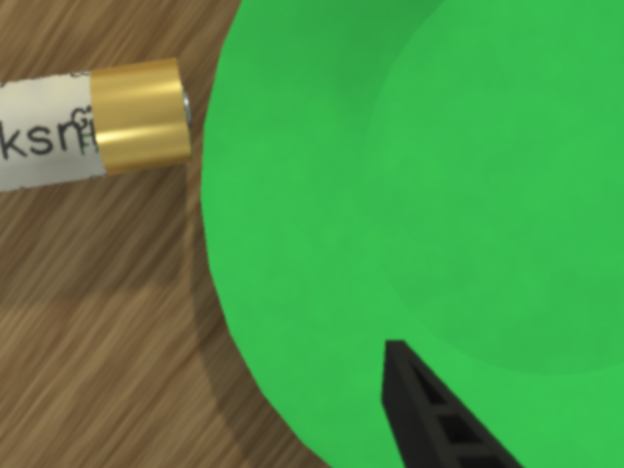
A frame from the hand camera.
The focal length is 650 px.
sideways and up-down gripper shift to the battery located at (x=82, y=126) (m; positive means right and down)	(-0.028, -0.032)
Vertical direction from the gripper axis to the plate located at (x=490, y=144) in wrist view	up
end effector to the battery located at (x=82, y=126) axial (m)	0.072
jaw alignment to the spot at pixel (x=541, y=412) (m; use signs: + is right and down)	(0.130, 0.082)
gripper-frame offset to the spot at pixel (x=41, y=428) (m; count right and down and forward as positive)	(-0.053, 0.085, 0.084)
the plate located at (x=490, y=144) horizontal offset from tool tip (m; positive means right)	0.106
jaw tips to the plate located at (x=490, y=144) forward along the tool axis (m)	0.105
